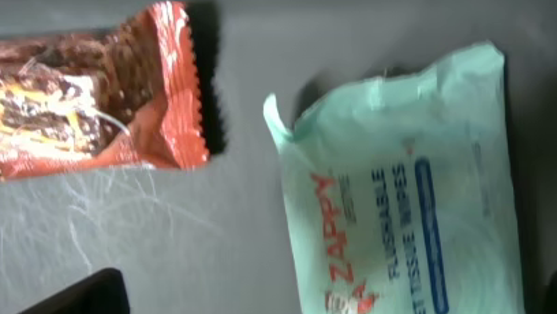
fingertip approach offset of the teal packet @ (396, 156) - 4 cm.
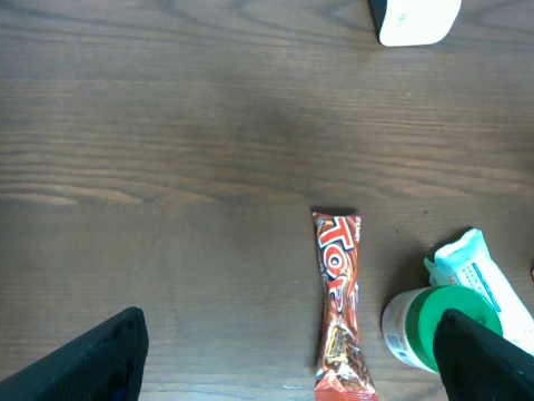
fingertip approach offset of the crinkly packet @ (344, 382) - 13 cm.
